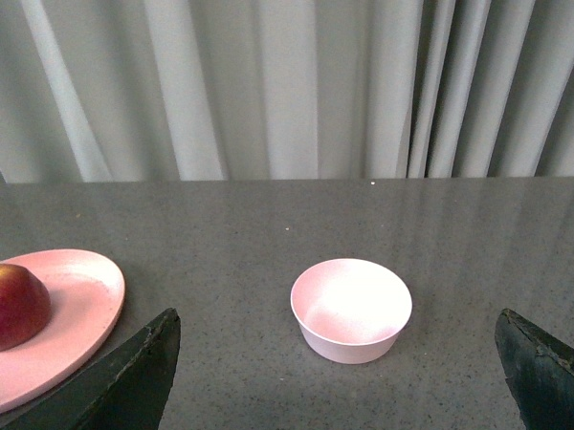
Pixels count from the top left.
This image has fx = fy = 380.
Operator: teleop check: sideways distance from claw to the bowl near 351,306? (Unit: meters) A rough figure will do. Number only. Positive means right.
Robot: 0.04
Operator: How far forward along the approach axis does the apple near 24,295 sit relative to the gripper's fingertips? (Unit: meters) A rough figure will do. Number only.
Robot: 0.23
Operator: Identify whether the apple near 24,295 is left or right of the gripper in the image.
Robot: left
Operator: how much further does the gripper need to advance to be level with the bowl near 351,306
(Unit: meters) A rough figure will do. Number only.
Robot: 0.26
